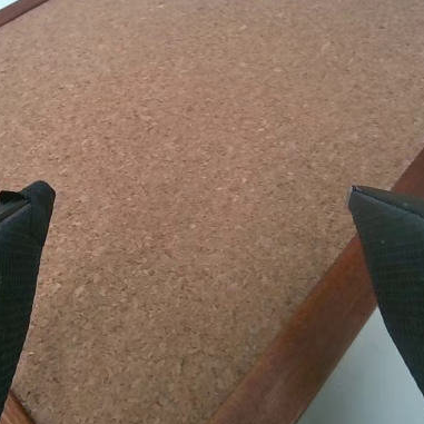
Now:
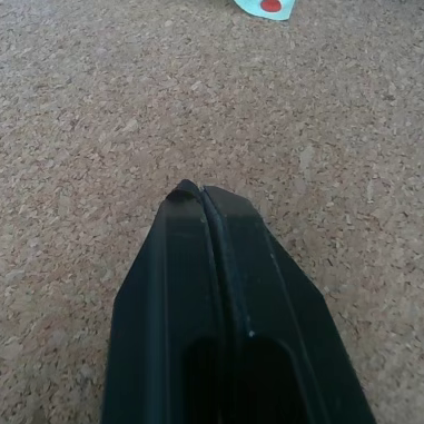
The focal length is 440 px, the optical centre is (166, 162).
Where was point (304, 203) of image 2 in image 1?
[317, 62]
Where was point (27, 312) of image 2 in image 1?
[187, 82]
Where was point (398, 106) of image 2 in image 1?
[385, 31]
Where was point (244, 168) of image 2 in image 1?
[293, 47]
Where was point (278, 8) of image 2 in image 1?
out of view
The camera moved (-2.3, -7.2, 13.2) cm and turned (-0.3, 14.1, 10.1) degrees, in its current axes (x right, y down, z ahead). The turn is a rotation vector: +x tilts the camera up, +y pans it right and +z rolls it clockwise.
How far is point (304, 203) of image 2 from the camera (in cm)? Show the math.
In image 1: (317, 62)
Lens distortion: small
Without the rotation = (317, 62) rotated by (0.3, -14.1, -10.1) degrees = (185, 50)
Disparity in y = 50 - 203 = -153 px
Pixels from centre = 50 - 162 = -112 px
Depth = (focal length * move down - pixels from centre * move ahead) / disparity = (440 * (-7.2) - (-112) * 13.2) / (-153) = (-3168 - (-1478.4)) / (-153) = -1689.6 / (-153) = 11.0 cm
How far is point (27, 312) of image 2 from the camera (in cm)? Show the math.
In image 1: (187, 82)
Lens distortion: small
Without the rotation = (187, 82) rotated by (0.3, -14.1, -10.1) degrees = (63, 85)
Disparity in y = 85 - 312 = -227 px
Pixels from centre = 85 - 162 = -77 px
Depth = (focal length * move down - pixels from centre * move ahead) / disparity = (440 * (-7.2) - (-77) * 13.2) / (-227) = (-3168 - (-1016.4)) / (-227) = -2151.6 / (-227) = 9.5 cm
